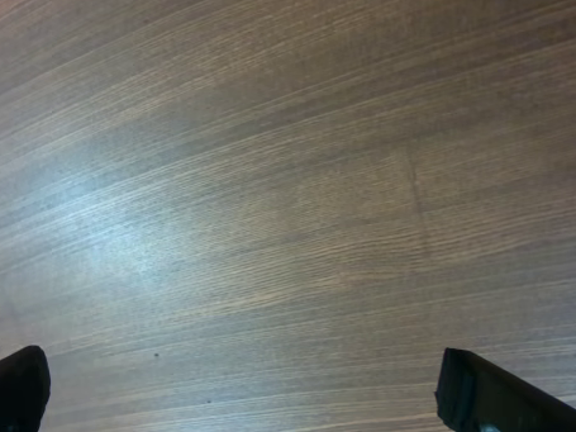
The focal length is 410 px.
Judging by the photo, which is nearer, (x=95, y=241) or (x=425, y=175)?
(x=425, y=175)

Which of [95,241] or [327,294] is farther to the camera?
[95,241]

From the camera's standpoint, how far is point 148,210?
1.287 feet

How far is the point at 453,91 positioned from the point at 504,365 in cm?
22.1

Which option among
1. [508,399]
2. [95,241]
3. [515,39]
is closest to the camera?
[508,399]

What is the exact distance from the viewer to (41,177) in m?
0.414

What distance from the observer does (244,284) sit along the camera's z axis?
1.241ft

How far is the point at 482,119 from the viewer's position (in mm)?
331

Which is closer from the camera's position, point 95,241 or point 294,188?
point 294,188

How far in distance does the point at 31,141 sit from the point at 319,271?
0.331 metres

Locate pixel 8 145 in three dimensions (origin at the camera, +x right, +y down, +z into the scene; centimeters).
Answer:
(-30.5, -7.8, 41.9)

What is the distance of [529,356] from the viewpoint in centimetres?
33.7

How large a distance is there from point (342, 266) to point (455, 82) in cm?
17.2

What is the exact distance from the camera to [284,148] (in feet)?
1.189

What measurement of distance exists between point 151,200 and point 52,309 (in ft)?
0.566

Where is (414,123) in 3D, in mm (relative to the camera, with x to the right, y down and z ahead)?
(101, -74, 341)

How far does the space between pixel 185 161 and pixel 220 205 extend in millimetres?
55

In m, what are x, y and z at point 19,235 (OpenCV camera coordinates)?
(-0.295, 0.021, 0.425)

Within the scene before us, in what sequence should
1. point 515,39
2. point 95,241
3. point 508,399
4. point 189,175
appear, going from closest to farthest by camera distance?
point 508,399 → point 515,39 → point 189,175 → point 95,241

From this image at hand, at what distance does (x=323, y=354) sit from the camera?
0.369 m

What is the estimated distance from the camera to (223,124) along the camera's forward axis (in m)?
0.372

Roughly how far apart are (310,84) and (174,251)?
199 mm

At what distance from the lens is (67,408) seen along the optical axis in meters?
0.429
